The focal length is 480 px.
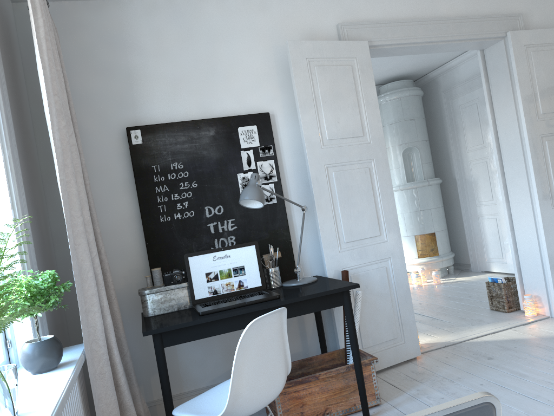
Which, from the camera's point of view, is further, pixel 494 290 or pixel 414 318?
pixel 494 290

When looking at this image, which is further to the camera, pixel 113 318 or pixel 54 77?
pixel 113 318

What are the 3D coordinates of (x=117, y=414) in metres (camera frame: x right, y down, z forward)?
(-0.75, 0.93, 2.26)

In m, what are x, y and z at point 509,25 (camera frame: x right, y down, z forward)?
(1.89, -1.56, 3.91)

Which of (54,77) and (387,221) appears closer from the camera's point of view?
(54,77)

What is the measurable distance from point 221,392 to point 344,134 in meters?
1.93

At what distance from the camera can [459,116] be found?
20.8 feet

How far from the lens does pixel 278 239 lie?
3.26m

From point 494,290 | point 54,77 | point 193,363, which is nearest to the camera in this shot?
point 54,77

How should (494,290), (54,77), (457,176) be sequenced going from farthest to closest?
1. (457,176)
2. (494,290)
3. (54,77)

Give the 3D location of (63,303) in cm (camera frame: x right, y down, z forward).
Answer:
(-130, 53, 292)

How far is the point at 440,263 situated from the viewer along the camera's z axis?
6.41 meters

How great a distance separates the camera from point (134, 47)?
311cm

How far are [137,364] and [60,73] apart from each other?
5.80 feet

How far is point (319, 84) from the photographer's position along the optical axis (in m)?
3.30

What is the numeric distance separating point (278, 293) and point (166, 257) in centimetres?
79

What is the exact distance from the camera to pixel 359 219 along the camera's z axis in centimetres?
336

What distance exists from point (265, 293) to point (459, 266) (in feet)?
16.3

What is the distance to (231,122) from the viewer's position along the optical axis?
3.21 metres

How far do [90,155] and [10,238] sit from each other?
3.48 feet

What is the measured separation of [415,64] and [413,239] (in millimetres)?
2284

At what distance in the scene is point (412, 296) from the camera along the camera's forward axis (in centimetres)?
567

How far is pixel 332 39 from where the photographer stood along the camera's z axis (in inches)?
138
